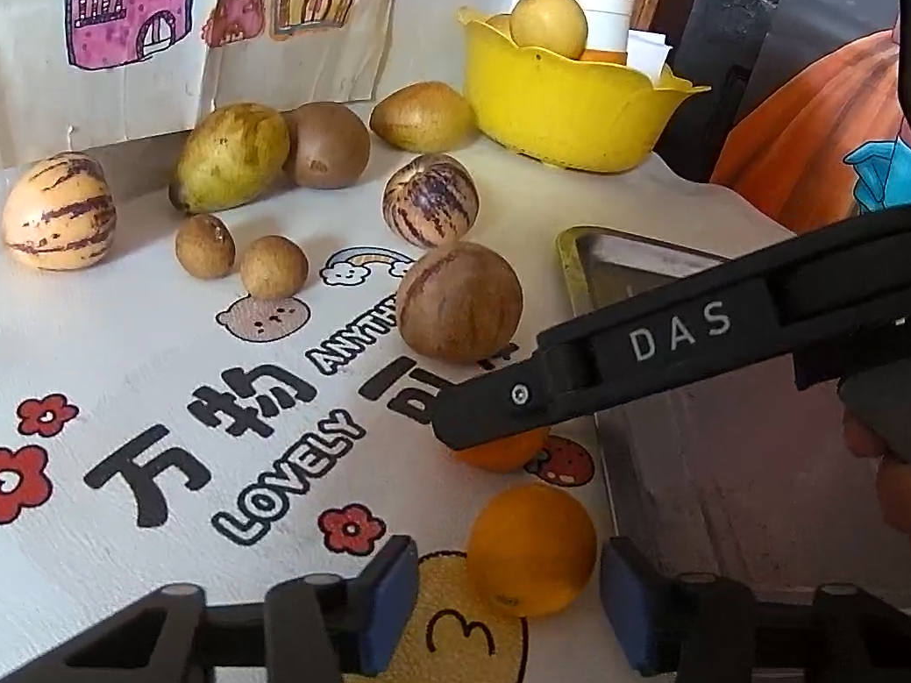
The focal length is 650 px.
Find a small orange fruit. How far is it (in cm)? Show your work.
Position in the image: (534, 538)
Edge pixels: (510, 614), (552, 488)
Apparent size = √((552 - 510)² + (614 - 488)²) = 133 px
Actual size ≈ 3.5 cm
Distance from the camera = focal length × actual size / apparent size = 650 × 3.5 / 133 = 17.1 cm
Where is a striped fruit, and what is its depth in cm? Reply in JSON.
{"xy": [61, 218], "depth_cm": 20.6}
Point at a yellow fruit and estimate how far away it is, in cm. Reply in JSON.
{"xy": [548, 20], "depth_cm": 40.1}
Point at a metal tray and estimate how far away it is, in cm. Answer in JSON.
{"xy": [733, 475], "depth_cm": 24.6}
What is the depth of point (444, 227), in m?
0.311
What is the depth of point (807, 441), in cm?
28.0
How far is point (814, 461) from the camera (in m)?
0.269
